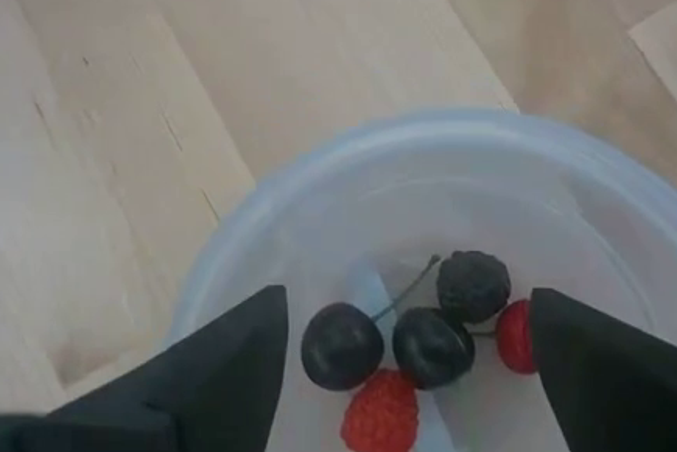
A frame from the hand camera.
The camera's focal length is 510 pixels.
Prompt: Tell me: right or left, which way does the dark round berry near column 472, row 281 have to move to be centred across the width of the photo?
Response: Left.

Prompt: Which way, up or down in the image, would the dark round berry have to slide to end up at the red strawberry near column 378, row 429?
Response: Down.

Prompt: Determine whether a 2 cm forward translation of the gripper moves the fingertips beyond the point level with the dark round berry. Answer yes or no.
Response: No.

